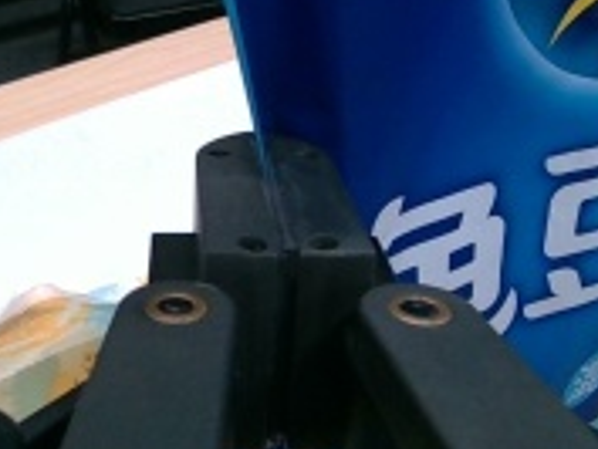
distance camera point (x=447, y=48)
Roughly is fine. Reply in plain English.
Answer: Point (x=447, y=48) has a depth from the camera of 11 centimeters.
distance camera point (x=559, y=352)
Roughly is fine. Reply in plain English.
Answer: Point (x=559, y=352) has a depth from the camera of 18 centimeters.
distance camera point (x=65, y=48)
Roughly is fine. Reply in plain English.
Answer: Point (x=65, y=48) has a depth from the camera of 145 centimeters.
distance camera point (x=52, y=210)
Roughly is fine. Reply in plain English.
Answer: Point (x=52, y=210) has a depth from the camera of 39 centimeters.
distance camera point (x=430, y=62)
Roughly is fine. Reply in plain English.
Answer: Point (x=430, y=62) has a depth from the camera of 11 centimeters.
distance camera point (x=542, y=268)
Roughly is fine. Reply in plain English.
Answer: Point (x=542, y=268) has a depth from the camera of 16 centimeters.
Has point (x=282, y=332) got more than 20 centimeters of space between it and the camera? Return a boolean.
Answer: False
